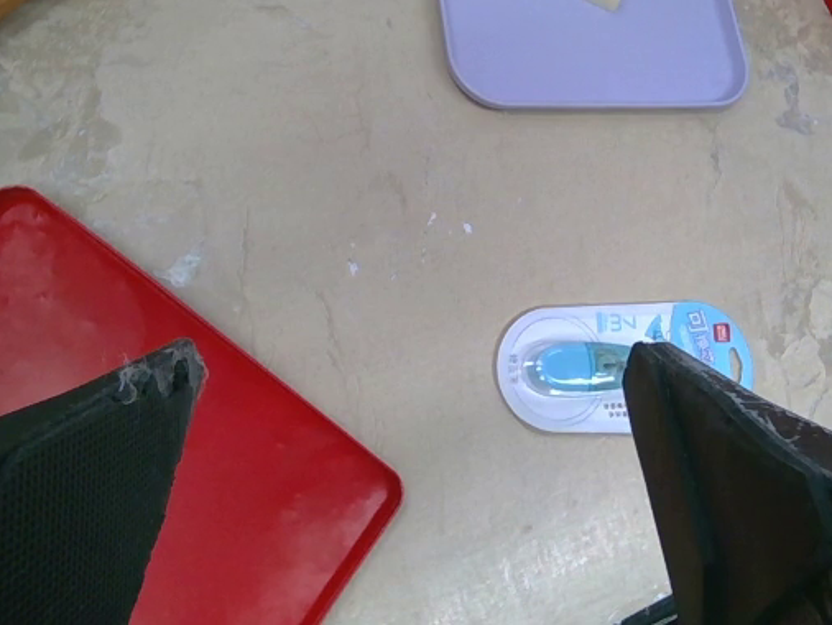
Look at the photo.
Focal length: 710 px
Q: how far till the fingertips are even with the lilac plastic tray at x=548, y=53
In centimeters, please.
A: roughly 31.6 cm
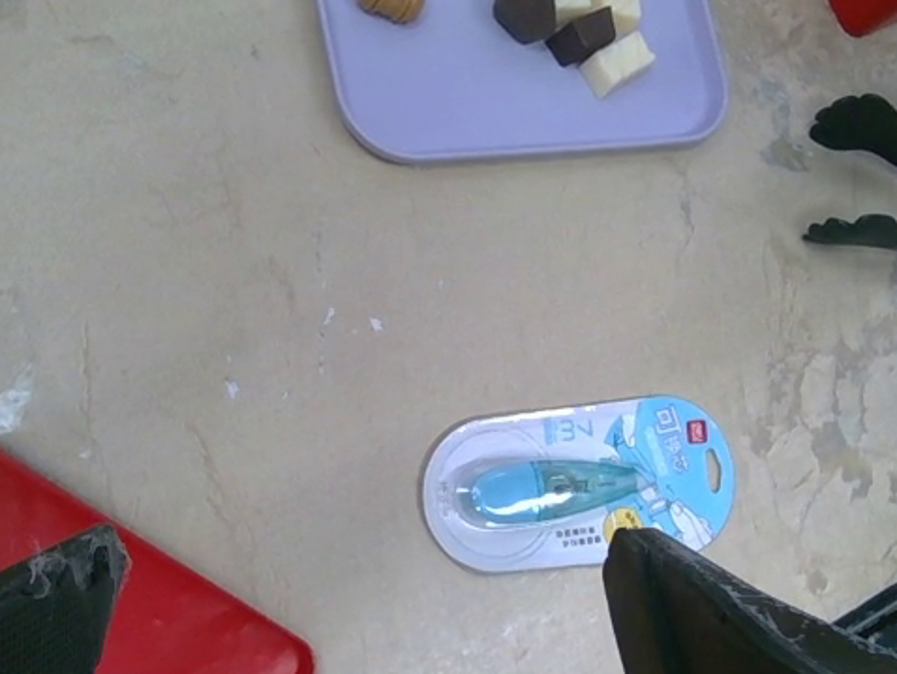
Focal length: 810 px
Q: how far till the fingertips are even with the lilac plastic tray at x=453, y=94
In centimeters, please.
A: roughly 29.6 cm
